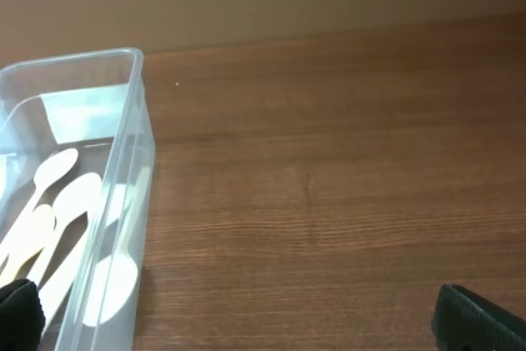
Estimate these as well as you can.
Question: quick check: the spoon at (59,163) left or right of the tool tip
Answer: Left

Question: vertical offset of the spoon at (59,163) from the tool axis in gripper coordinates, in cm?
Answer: 9.9 centimetres down

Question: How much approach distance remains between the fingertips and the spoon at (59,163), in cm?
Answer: 27.7 centimetres

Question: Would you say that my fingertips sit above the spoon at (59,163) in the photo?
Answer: No

